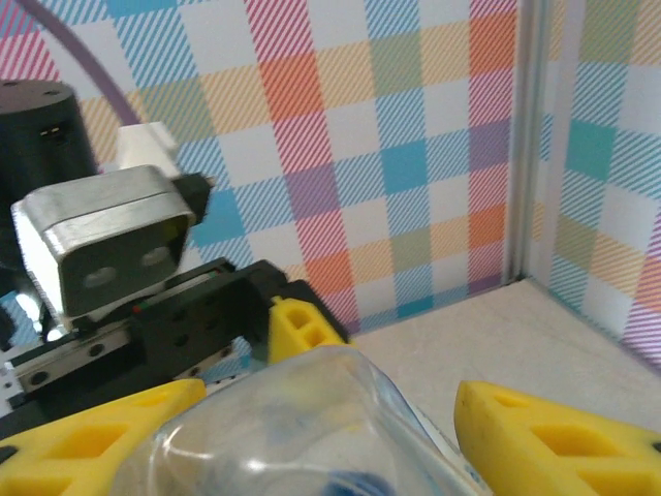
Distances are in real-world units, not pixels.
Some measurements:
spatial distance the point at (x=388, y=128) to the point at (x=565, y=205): 35.5 centimetres
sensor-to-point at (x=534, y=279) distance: 87.6 centimetres
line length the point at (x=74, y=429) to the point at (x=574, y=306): 89.2 centimetres
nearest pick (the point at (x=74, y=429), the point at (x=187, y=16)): The point at (x=74, y=429)
